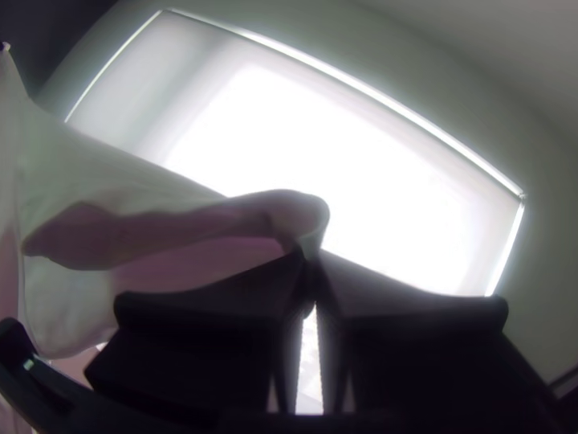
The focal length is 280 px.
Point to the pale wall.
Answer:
(570, 218)

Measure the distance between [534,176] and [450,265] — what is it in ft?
1.691

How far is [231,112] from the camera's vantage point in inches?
33.81

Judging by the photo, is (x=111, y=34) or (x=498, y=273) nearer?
(x=498, y=273)

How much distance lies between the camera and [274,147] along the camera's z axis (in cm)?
83.3

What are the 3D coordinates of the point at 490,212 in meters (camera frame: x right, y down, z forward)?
(0.672, 0.005, 0.751)

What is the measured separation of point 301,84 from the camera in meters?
0.848

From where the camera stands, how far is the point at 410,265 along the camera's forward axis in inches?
30.14

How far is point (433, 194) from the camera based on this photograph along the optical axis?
777mm

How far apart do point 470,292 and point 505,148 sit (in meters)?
0.534

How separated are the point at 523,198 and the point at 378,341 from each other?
108.4 centimetres

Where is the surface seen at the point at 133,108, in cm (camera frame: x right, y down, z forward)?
(-62.5, -40.4, 90.3)

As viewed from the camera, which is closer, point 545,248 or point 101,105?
point 545,248

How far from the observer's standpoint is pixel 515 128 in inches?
29.60

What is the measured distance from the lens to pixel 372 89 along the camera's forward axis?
820 mm

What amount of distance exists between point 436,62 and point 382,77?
0.248m

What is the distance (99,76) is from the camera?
944 mm
